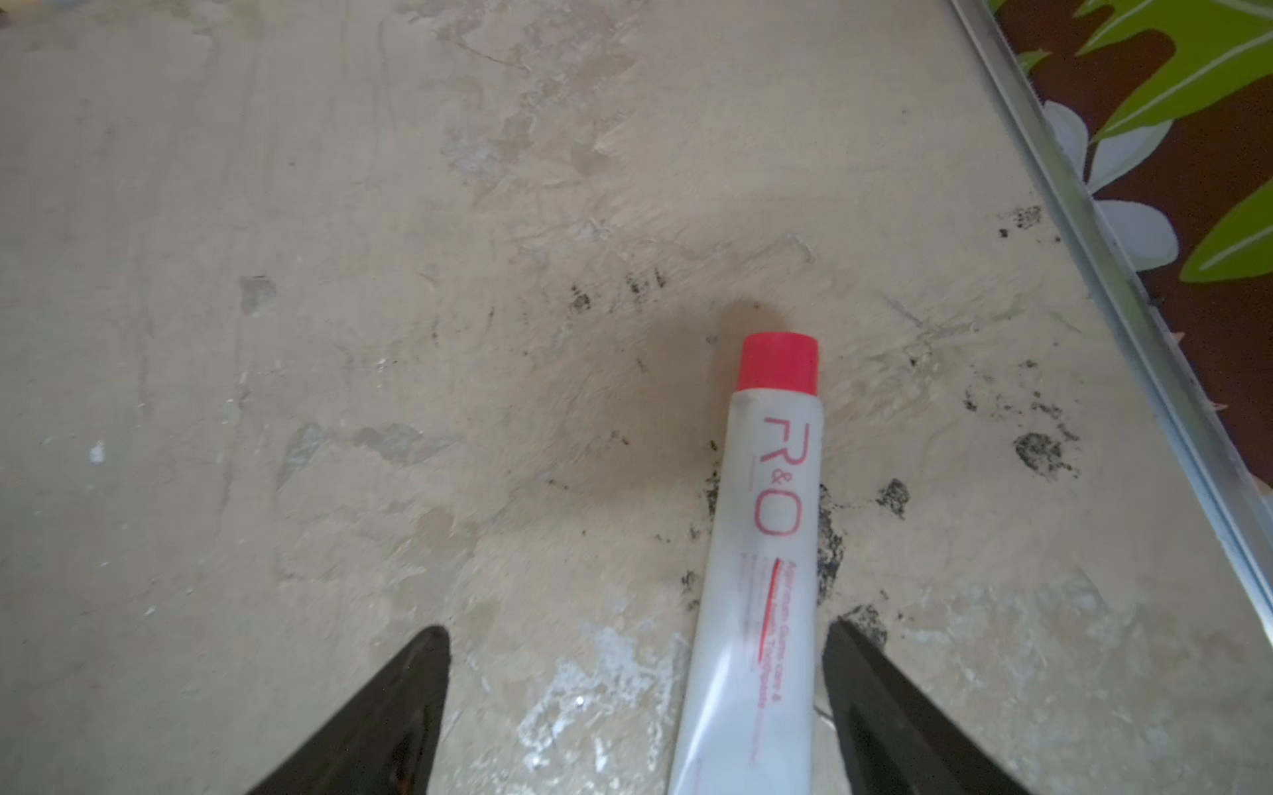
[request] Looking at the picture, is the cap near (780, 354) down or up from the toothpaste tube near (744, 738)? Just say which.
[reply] up
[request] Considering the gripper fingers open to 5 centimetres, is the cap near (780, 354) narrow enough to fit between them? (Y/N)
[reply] Y.
